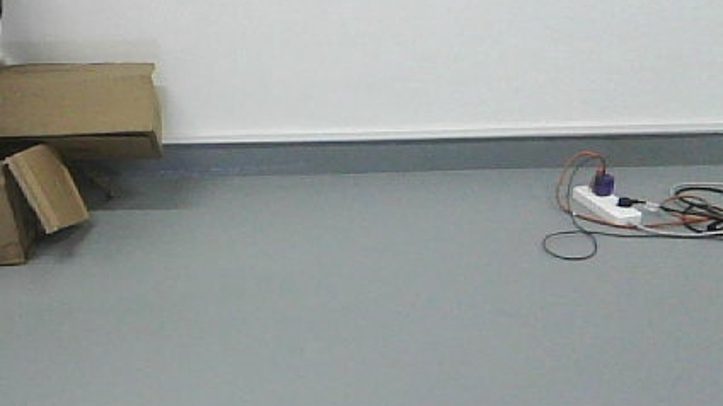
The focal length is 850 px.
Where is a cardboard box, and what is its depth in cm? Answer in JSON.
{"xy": [92, 110], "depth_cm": 220.5}
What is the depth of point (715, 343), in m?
1.768
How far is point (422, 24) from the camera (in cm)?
236.4
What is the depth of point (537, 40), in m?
2.386
